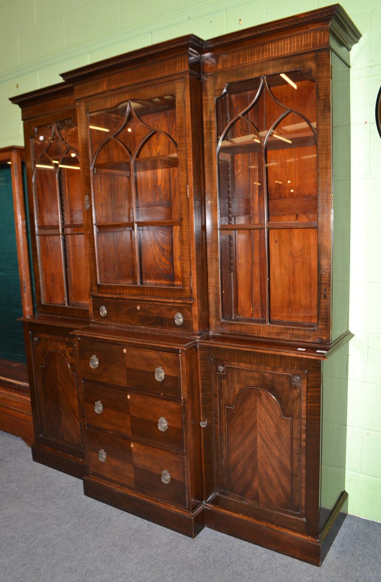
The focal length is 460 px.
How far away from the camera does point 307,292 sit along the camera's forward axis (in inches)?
83.9

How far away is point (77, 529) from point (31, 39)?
3.11 meters

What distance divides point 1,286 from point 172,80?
7.48ft

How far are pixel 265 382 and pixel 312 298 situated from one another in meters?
0.45

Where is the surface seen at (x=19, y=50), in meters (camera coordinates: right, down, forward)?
(-1.21, -1.70, 3.28)

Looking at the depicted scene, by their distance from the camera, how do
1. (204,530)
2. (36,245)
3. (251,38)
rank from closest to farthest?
(251,38), (204,530), (36,245)

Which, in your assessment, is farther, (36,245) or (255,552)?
(36,245)

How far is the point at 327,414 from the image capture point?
1969 millimetres

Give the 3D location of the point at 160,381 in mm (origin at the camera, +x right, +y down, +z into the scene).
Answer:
(-142, 424, 2164)

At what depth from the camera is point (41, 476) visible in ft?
9.17

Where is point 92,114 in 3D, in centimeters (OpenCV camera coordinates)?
(-49, -89, 233)

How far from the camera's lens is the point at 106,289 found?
2.41 m

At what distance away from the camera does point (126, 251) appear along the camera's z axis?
2.38 metres

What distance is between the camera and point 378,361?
2.15 metres

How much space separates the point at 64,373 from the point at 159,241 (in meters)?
1.02

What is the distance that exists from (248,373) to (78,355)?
952 millimetres

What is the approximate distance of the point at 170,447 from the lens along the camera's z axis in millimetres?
2182

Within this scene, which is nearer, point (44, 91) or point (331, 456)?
point (331, 456)

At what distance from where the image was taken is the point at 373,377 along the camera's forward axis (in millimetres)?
2172

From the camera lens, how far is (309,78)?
5.89ft

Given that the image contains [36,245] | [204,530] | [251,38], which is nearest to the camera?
[251,38]

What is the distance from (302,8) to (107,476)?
2.49 metres

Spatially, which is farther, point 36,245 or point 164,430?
point 36,245
